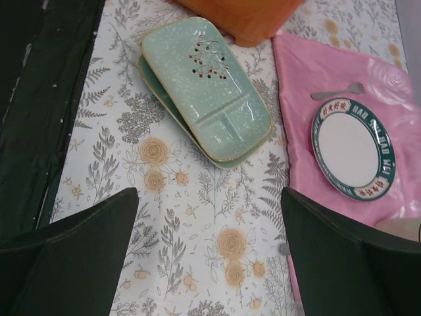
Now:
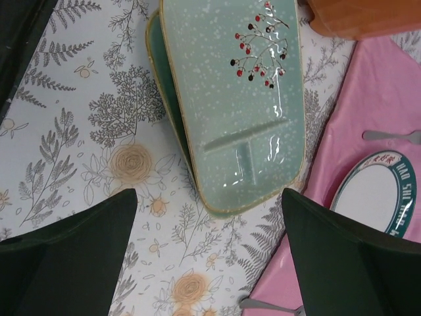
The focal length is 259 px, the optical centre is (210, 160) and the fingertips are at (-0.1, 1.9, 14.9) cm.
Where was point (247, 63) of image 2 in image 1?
[203, 69]
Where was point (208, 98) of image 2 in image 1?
[187, 93]
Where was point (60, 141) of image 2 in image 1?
[104, 146]
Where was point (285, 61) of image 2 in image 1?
[225, 60]
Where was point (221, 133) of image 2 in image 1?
[204, 113]
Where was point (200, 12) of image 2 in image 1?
[164, 50]
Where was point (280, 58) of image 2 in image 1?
[222, 60]
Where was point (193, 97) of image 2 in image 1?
[177, 94]
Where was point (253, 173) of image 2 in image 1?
[238, 134]
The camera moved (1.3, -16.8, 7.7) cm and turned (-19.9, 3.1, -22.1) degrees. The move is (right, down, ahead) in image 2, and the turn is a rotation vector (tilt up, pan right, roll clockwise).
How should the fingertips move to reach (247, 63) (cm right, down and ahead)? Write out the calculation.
In image 1: (203, 69)
Lens distortion: small
With the camera's turn undone = (203, 69) rotated by (19.9, -3.1, 22.1) degrees = (248, -47)
Disparity in y = -47 - 63 = -110 px
Pixels from centre = -47 - 160 = -207 px
Depth = (focal length · move down - pixels from centre · move ahead) / disparity = (259 · (-16.8) - (-207) · 7.7) / (-110) = (-4351.2 - (-1593.9)) / (-110) = -2757.3 / (-110) = 25.1 cm
Right of the camera = (x - centre x) · depth / focal length = (247 - 210) · 25.1 / 259 = 3.6 cm
Down from the camera = (y - centre y) · depth / focal length = (63 - 160) · 25.1 / 259 = -9.4 cm
From the fingertips = (right, down, depth) - fingertips = (3.6, -9.4, 25.1) - (-0.1, 1.9, 14.9) = (3.7, -11.3, 10.2) cm
Between the fingers? no
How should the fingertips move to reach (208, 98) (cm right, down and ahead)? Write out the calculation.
In image 1: (187, 93)
Lens distortion: small
With the camera's turn undone = (187, 93) rotated by (19.9, -3.1, 22.1) degrees = (219, -23)
Disparity in y = -23 - 98 = -121 px
Pixels from centre = -23 - 160 = -183 px
Depth = (focal length · move down - pixels from centre · move ahead) / disparity = (259 · (-16.8) - (-183) · 7.7) / (-121) = (-4351.2 - (-1409.1)) / (-121) = -2942.1 / (-121) = 24.3 cm
Right of the camera = (x - centre x) · depth / focal length = (208 - 210) · 24.3 / 259 = -0.2 cm
Down from the camera = (y - centre y) · depth / focal length = (98 - 160) · 24.3 / 259 = -5.8 cm
From the fingertips = (right, down, depth) - fingertips = (-0.2, -5.8, 24.3) - (-0.1, 1.9, 14.9) = (-0.1, -7.7, 9.4) cm
Between the fingers? no
